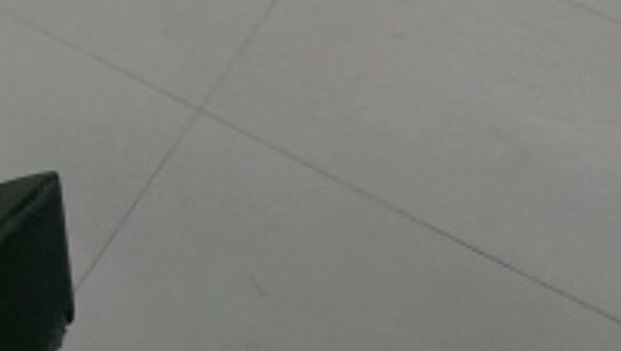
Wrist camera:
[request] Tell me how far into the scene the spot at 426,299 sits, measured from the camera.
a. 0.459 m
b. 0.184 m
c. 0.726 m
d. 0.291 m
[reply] b
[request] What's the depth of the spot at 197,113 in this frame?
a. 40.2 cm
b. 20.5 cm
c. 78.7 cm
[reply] b
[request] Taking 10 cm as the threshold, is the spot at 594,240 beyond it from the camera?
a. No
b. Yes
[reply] b
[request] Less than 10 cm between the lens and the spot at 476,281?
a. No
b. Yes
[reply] a
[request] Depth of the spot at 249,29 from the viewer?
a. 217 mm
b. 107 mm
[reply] a
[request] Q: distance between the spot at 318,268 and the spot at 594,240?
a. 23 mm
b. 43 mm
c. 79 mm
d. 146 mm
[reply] c
